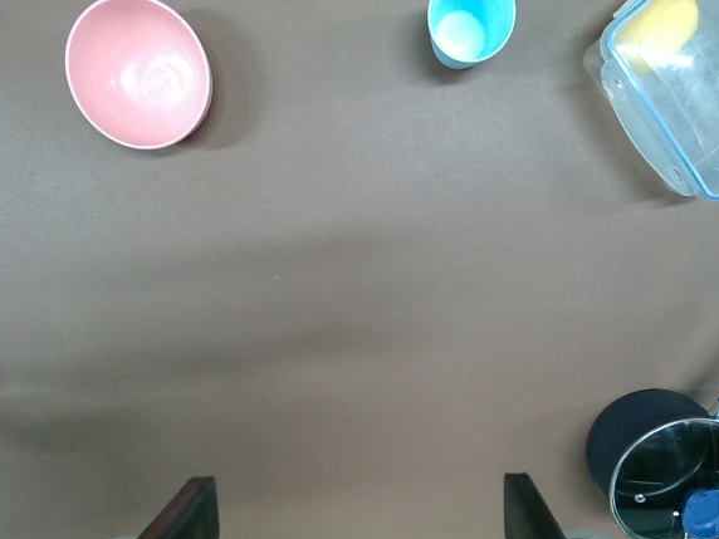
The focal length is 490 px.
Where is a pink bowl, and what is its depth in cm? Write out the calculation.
Pixel: (140, 74)
Edge pixels: (65, 75), (211, 75)
Size in the image = 211 − 65 = 146 px
Real size ≈ 13.4 cm
Depth = focal length × real size ÷ size in the image = 490 × 13.4 ÷ 146 = 45.0 cm
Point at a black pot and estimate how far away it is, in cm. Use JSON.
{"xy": [655, 466], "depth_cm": 60.6}
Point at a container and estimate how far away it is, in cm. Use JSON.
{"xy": [700, 89], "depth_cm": 48.2}
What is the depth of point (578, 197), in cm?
54.2
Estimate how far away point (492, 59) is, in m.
0.506
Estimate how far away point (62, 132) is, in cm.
52.0
